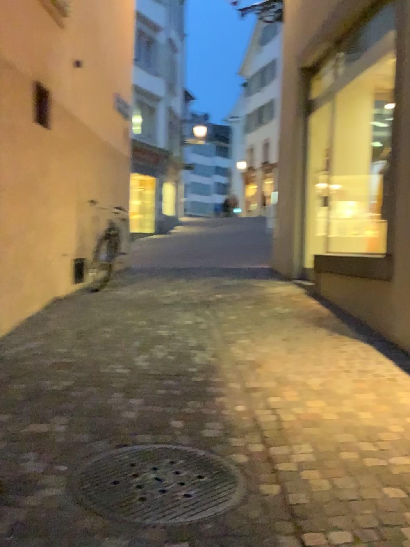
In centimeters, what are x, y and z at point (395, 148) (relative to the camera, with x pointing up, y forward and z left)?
(87, 453, -132)

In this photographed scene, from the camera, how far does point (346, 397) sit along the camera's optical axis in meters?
3.71

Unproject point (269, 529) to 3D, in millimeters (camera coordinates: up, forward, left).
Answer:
(-913, 2321, -231)

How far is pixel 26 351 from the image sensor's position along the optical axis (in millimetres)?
4381

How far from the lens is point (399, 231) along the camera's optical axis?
4.51m

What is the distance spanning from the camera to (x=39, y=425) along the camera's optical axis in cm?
315

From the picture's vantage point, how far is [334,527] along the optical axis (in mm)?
2340

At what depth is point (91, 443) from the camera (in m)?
2.99

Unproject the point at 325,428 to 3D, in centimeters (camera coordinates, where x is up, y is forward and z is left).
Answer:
(-78, 328, -61)

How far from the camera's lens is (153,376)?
13.4 feet

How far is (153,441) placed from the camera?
121 inches

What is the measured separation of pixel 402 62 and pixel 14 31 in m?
2.77

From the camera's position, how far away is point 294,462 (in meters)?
2.90

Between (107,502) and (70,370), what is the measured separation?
5.54 ft
